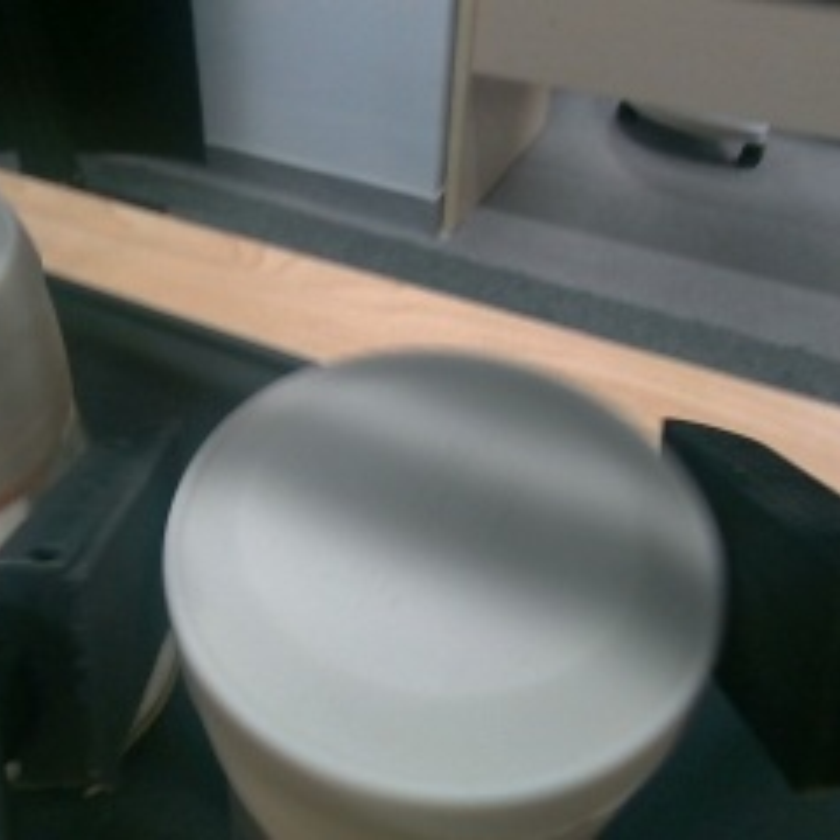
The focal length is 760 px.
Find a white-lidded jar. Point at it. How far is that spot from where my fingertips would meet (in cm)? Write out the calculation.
Where the fingertips would meet: pixel (413, 465), depth: about 11.2 cm
White-lidded jar: pixel (442, 572), depth: about 6.9 cm
Forward = object depth - fingertip depth = 6.9 - 11.2 = -4.3 cm
Right of the fingertips: about -0.1 cm
Down from the fingertips: about 0.7 cm
Straight-line distance = sqrt(forward^2 + right^2 + down^2) = sqrt((-4.3)^2 + (-0.1)^2 + 0.7^2) = 4.4 cm
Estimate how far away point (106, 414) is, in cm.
31.2
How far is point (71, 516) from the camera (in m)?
0.076
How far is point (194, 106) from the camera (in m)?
1.715
